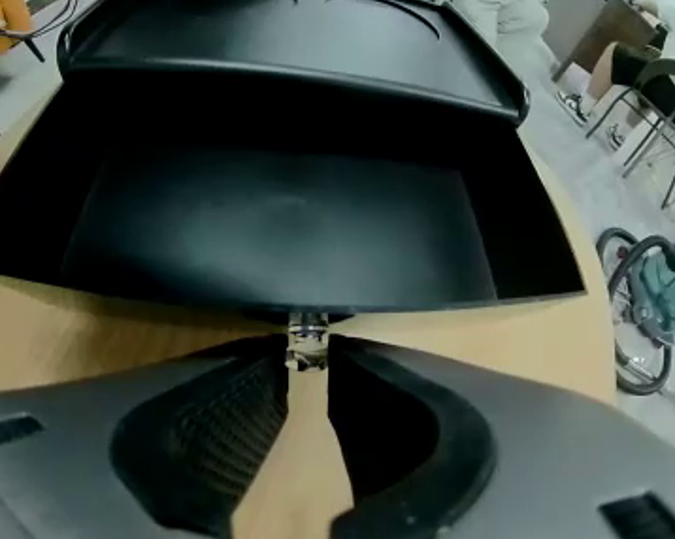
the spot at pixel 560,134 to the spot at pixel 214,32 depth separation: 1088 mm.
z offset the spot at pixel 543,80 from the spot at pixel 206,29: 1326 mm.
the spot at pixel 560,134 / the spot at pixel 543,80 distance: 634 mm.
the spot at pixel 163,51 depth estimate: 87 mm.
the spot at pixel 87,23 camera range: 72 mm.
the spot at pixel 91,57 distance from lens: 76 mm.
